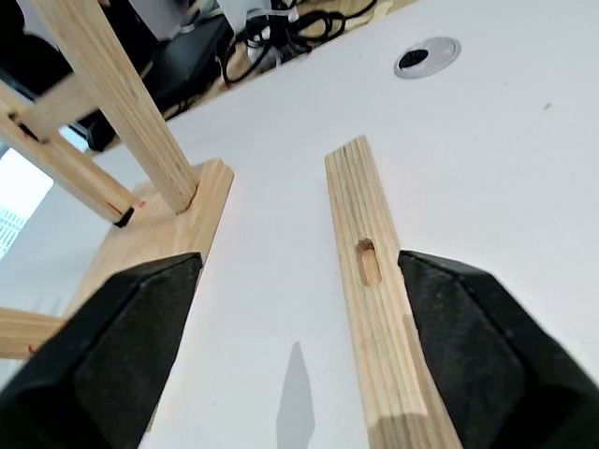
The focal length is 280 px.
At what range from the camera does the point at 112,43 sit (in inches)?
7.76

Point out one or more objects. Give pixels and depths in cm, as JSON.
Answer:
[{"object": "loose leg", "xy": [367, 280], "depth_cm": 15.8}]

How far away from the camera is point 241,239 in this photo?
0.248 m

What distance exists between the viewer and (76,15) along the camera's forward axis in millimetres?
173

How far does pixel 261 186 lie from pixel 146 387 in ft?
0.744

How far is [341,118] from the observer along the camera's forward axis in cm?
28.1

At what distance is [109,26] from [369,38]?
279mm

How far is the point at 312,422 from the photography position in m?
0.150

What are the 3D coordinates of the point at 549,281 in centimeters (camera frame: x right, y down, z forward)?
(12.1, 1.9, 13.7)

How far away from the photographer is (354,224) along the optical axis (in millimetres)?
178

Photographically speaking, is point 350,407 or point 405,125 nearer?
point 350,407

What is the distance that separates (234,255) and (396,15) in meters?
0.351

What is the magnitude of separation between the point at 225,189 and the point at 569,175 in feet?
0.859

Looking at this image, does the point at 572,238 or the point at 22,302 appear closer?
the point at 572,238

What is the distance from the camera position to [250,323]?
199mm

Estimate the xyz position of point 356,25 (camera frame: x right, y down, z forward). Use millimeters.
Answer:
(79, -300, 397)

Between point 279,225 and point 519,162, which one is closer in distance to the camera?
point 519,162

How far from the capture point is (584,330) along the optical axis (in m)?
0.123
